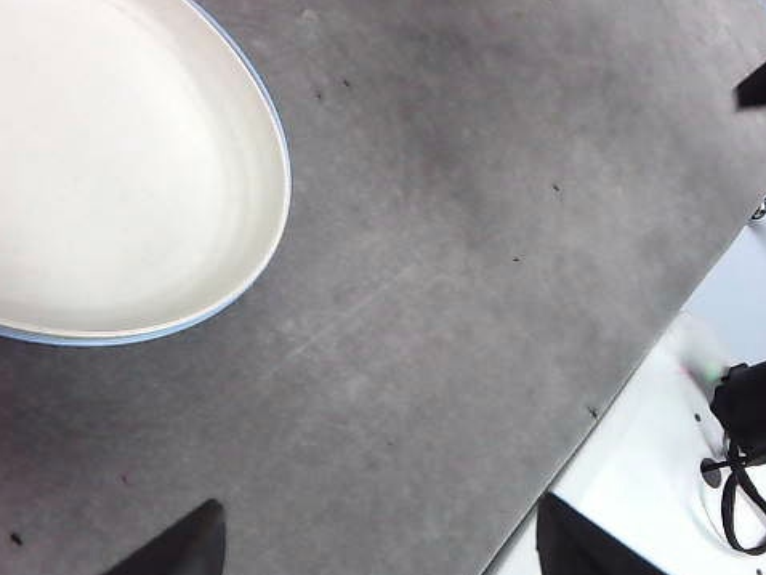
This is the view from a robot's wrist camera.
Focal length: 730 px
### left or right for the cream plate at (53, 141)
Left.

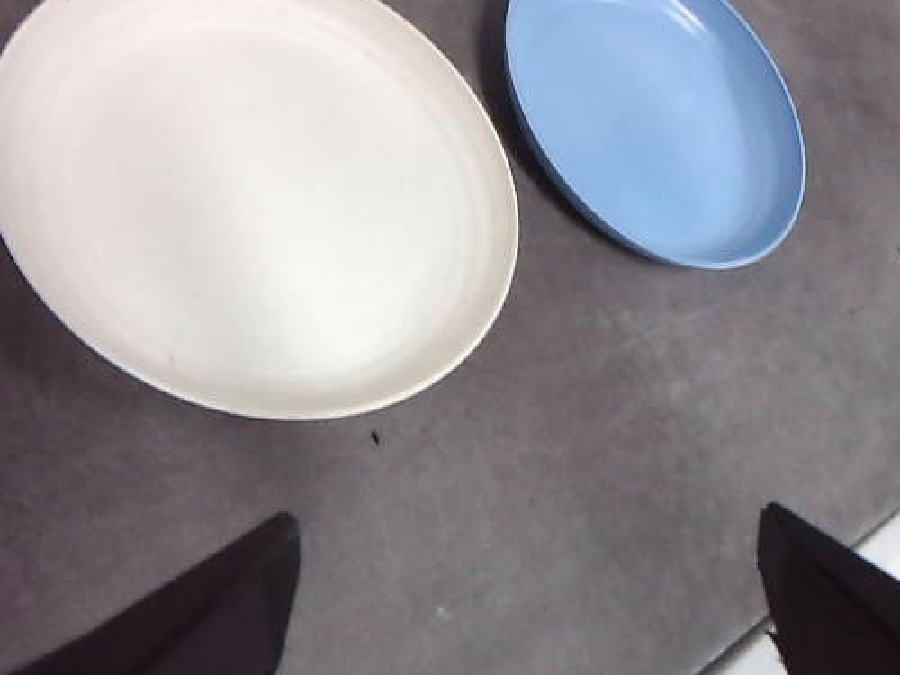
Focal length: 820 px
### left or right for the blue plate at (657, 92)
Right.

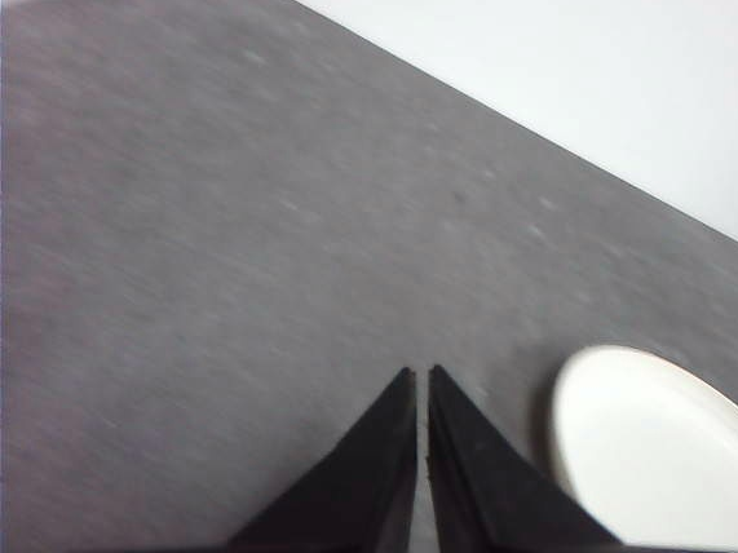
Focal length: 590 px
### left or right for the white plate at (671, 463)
Right.

